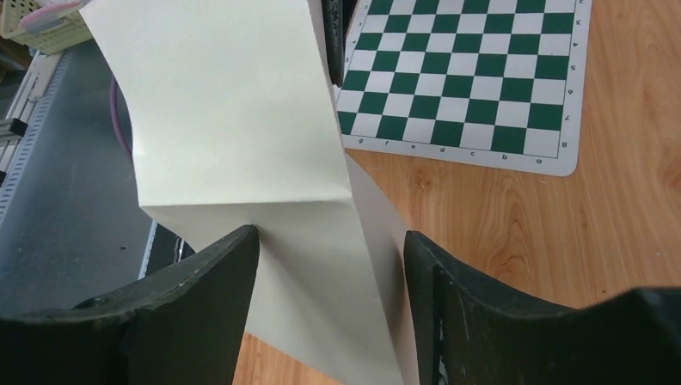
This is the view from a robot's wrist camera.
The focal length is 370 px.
Distance of the spot at pixel (375, 39) from camera < 76 cm?
a. No
b. Yes
b
Compared with the spot at pixel (669, 186), is the spot at pixel (423, 9) farther from the camera?
a. No
b. Yes
b
Need depth of the spot at pixel (494, 7) from the camera.
a. 52.9 cm
b. 84.0 cm
c. 21.0 cm
d. 33.4 cm
a
Need depth of the spot at pixel (317, 177) from the camera.
a. 12.3 cm
b. 20.0 cm
a
Can you tell how far the spot at pixel (137, 218) is from the camera?
a. 57.2 cm
b. 36.1 cm
a
what depth is the spot at pixel (31, 239) at
a. 62.5 cm
b. 31.2 cm
c. 250.8 cm
d. 125.2 cm
a
Straight-line distance, the spot at pixel (317, 177) to the spot at pixel (494, 7)?
a. 53.8 cm
b. 104.1 cm
a
How much distance lies between the spot at pixel (375, 39) and the spot at pixel (423, 9), point to point?
a. 8.7 cm
b. 18.7 cm
a
